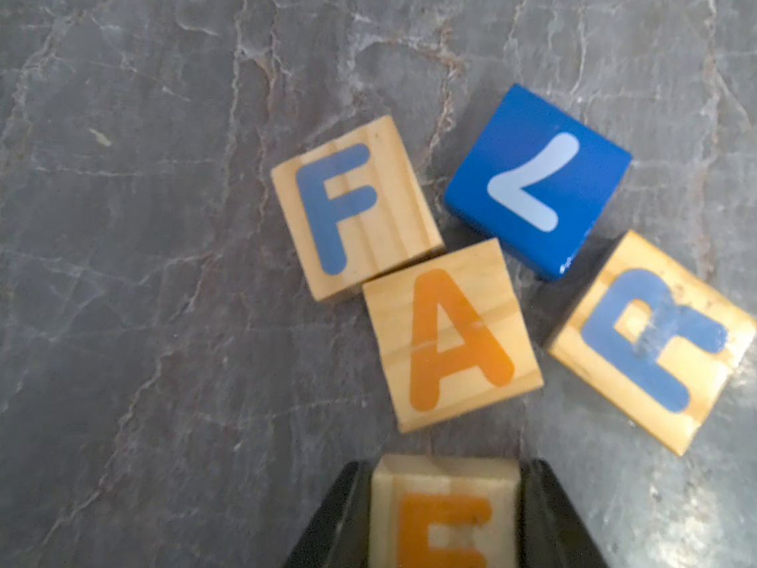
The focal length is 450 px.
Assuming the partly hidden orange letter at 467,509 stays put, should the wooden block at 355,210 be carried down or up in the picture to reach it?
Down.

Is a gripper opening of 5 centimeters too small to fit around the wooden block at 355,210?
No.

